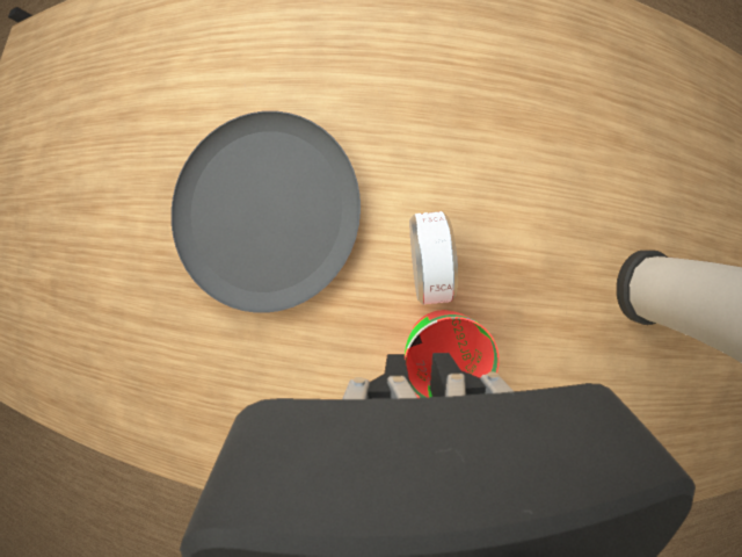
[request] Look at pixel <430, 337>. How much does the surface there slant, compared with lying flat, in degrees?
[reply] 0 degrees
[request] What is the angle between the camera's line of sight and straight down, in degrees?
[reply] 6 degrees
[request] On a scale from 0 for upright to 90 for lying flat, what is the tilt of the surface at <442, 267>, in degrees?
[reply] 81 degrees
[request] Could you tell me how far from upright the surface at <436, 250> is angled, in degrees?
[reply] 79 degrees
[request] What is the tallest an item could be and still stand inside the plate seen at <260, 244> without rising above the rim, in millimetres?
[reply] 13 mm
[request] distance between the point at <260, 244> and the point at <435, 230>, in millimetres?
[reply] 195 mm
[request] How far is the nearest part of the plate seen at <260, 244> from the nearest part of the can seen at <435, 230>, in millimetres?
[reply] 51 mm
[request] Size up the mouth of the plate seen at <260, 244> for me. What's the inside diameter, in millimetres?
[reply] 218 mm
